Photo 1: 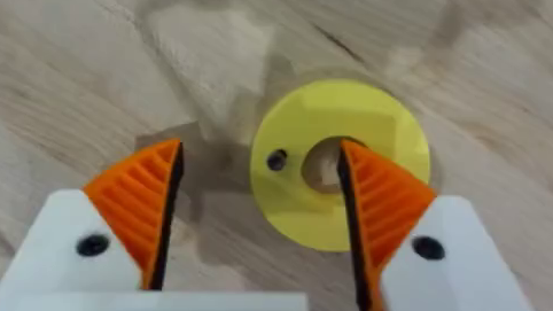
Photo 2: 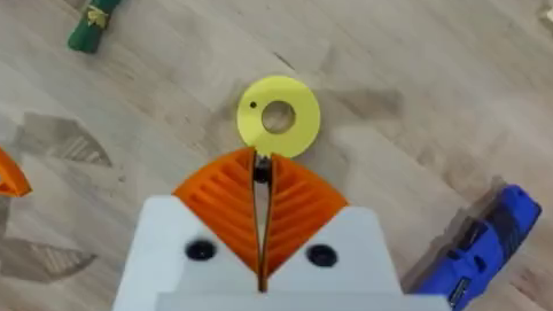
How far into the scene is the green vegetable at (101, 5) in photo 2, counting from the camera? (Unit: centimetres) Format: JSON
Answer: {"answer_cm": 41.1}
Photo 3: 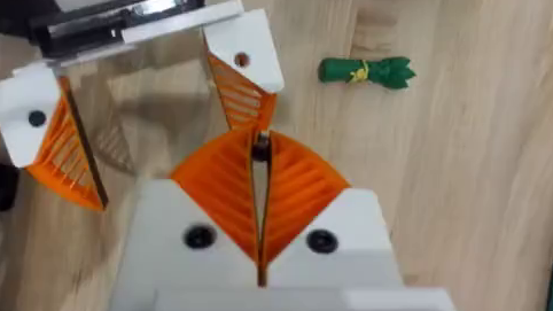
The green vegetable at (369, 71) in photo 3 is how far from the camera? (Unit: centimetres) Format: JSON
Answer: {"answer_cm": 44.5}
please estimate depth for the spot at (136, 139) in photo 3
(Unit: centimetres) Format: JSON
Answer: {"answer_cm": 42.7}
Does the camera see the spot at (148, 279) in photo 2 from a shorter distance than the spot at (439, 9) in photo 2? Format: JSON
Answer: {"answer": true}
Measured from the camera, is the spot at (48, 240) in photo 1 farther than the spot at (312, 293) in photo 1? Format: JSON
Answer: {"answer": false}
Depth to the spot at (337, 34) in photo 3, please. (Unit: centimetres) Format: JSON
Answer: {"answer_cm": 45.4}
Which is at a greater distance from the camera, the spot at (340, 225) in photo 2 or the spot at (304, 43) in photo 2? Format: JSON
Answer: {"answer": "spot at (304, 43) in photo 2"}
